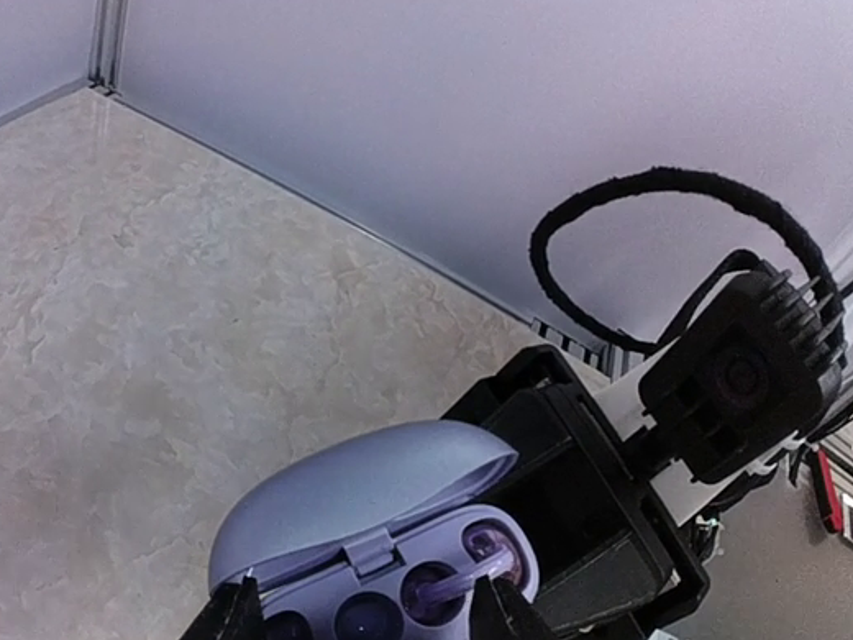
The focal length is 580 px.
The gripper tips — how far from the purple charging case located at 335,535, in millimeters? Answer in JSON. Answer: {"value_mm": 16}
